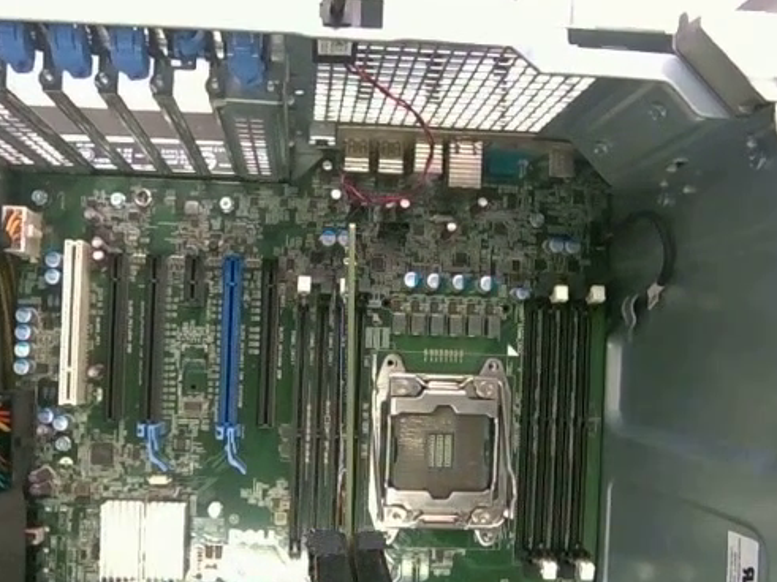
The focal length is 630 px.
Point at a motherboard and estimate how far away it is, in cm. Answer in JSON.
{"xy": [204, 323], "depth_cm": 33.7}
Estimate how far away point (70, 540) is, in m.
0.33
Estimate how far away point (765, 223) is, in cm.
22.1
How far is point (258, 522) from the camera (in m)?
0.34
